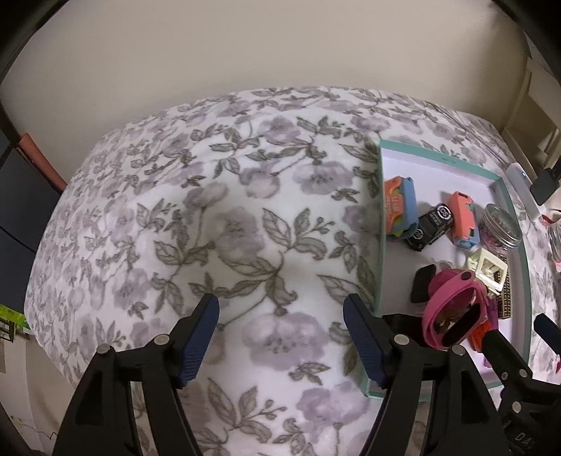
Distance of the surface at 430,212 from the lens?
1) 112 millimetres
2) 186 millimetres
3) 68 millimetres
2
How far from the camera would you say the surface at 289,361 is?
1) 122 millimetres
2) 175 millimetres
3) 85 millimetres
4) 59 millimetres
2
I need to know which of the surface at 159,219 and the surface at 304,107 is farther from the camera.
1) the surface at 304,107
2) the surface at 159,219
1
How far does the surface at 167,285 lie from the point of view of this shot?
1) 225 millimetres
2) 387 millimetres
1
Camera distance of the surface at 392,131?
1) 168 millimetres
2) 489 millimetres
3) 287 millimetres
3
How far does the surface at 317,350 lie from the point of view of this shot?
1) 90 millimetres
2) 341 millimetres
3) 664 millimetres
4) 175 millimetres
4
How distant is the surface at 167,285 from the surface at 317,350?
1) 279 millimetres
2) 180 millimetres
2
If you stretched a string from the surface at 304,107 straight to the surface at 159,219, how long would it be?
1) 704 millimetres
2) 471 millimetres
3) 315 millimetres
3
